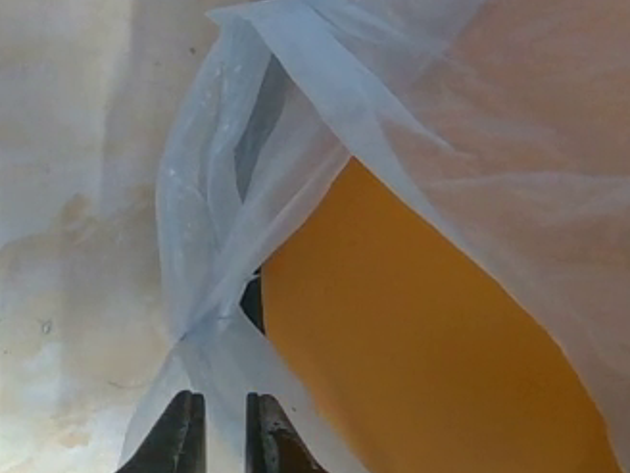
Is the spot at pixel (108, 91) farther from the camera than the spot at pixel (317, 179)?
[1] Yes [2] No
2
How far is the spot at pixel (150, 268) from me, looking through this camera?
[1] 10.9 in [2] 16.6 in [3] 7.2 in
3
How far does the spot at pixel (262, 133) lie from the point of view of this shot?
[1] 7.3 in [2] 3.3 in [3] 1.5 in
1
